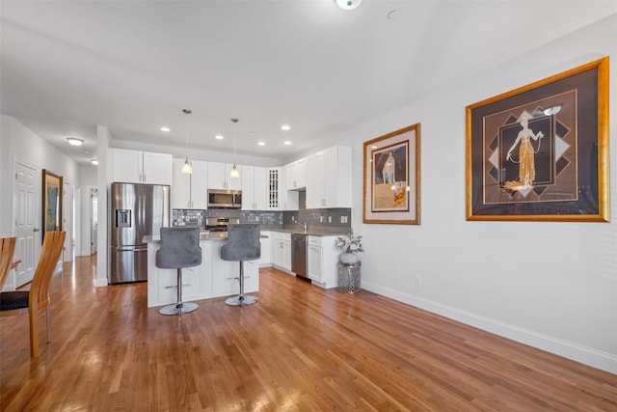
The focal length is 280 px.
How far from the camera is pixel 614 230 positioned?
2188mm

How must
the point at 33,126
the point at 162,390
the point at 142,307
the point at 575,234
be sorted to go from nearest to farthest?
1. the point at 162,390
2. the point at 575,234
3. the point at 142,307
4. the point at 33,126

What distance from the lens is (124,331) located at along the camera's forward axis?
2.91 m

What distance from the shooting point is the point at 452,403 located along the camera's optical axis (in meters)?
1.82

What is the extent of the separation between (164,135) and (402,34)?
14.8ft

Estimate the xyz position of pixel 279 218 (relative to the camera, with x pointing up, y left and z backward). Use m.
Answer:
(-0.32, 0.76, -7.32)

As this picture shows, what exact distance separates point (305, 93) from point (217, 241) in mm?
2351

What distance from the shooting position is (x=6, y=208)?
14.3 feet

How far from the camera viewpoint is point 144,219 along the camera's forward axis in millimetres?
5012

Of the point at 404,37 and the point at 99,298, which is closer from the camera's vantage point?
the point at 404,37

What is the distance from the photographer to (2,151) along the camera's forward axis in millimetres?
4312

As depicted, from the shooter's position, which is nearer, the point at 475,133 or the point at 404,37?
the point at 404,37

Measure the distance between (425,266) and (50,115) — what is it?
581cm

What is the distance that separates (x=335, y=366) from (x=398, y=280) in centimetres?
202

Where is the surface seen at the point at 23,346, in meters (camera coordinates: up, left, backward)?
(-1.27, 2.57, -2.56)

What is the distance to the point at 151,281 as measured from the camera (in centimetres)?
367

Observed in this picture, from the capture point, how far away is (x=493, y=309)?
2908 mm

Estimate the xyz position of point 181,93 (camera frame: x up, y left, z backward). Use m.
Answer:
(1.39, 1.56, -3.50)

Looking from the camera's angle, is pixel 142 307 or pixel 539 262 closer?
pixel 539 262

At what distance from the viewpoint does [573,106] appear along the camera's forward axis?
2.39 metres

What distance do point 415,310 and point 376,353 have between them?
1358 millimetres

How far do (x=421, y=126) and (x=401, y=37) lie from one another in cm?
152

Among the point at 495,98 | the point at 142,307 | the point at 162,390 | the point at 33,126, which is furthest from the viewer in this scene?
the point at 33,126
